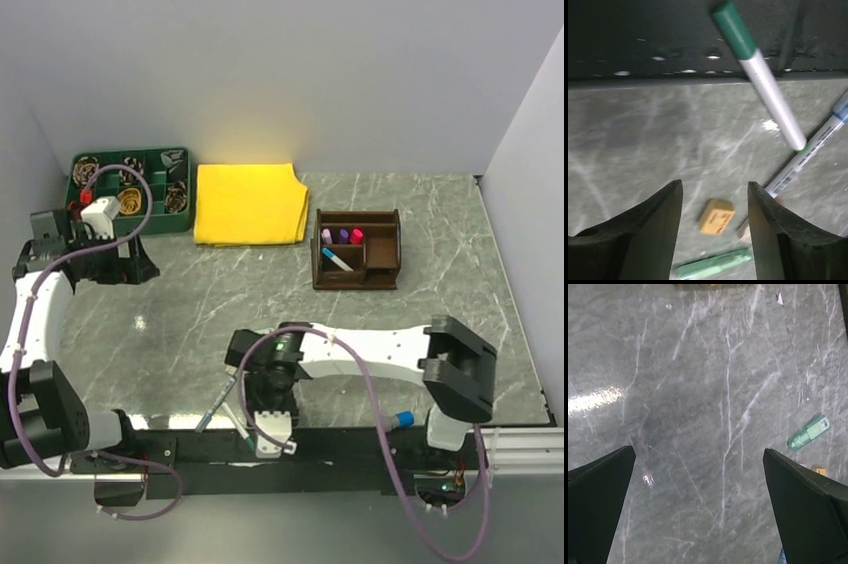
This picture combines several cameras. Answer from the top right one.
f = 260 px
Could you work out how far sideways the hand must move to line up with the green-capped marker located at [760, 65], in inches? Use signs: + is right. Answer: +1.1
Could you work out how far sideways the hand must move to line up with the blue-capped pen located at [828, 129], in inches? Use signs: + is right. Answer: +3.4
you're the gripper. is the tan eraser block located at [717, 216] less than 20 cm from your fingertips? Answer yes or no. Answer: Yes
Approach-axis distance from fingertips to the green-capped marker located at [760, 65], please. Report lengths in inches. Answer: 2.2
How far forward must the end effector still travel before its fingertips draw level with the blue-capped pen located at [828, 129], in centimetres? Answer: 5.9
